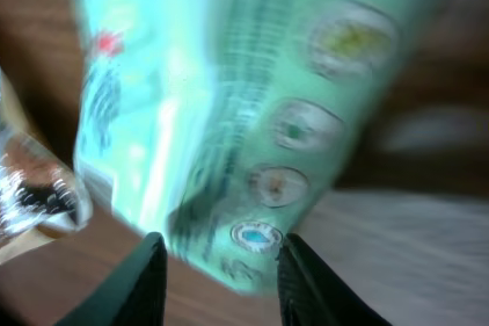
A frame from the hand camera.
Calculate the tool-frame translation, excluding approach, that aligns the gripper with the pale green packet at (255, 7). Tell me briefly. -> The gripper should go 0.01 m right and 0.06 m up.
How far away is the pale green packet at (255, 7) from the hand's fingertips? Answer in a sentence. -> Distance from the claw tips to the pale green packet at (255, 7) is estimated at 0.06 m.
